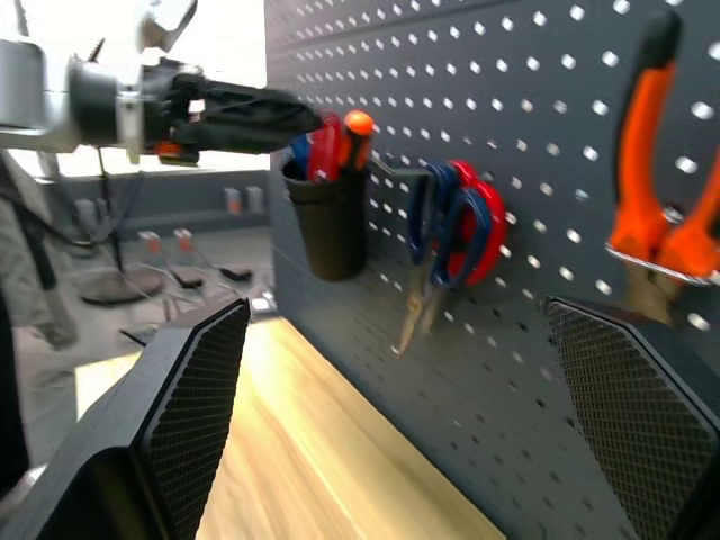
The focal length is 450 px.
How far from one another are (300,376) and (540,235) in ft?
1.243

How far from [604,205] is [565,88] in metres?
0.067

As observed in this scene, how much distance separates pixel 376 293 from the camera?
460 millimetres

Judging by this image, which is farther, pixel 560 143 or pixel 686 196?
pixel 560 143

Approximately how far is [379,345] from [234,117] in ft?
0.949

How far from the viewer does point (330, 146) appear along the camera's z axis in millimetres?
348

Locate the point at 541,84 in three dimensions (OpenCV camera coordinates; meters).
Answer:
(0.106, -0.105, 0.249)

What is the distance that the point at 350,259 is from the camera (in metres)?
0.424

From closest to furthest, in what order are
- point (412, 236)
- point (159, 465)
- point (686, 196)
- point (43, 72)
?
point (159, 465) < point (686, 196) < point (43, 72) < point (412, 236)

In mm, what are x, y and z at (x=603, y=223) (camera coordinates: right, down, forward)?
(132, -24, 233)

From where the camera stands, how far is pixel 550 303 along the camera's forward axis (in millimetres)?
104

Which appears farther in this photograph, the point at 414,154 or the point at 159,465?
the point at 414,154

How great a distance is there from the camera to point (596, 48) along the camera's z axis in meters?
0.221

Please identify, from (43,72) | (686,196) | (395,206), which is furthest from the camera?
(395,206)

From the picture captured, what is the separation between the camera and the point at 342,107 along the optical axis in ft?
1.458

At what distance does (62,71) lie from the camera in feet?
0.802

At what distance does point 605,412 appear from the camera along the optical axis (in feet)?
0.267

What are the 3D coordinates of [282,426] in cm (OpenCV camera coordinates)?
(-7.7, 16.9, 47.4)

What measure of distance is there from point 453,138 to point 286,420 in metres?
0.341

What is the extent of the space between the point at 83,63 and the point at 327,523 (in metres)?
0.372

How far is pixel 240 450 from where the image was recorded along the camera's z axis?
17.36 inches

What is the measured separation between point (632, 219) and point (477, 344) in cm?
16.4

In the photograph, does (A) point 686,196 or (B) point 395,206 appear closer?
(A) point 686,196
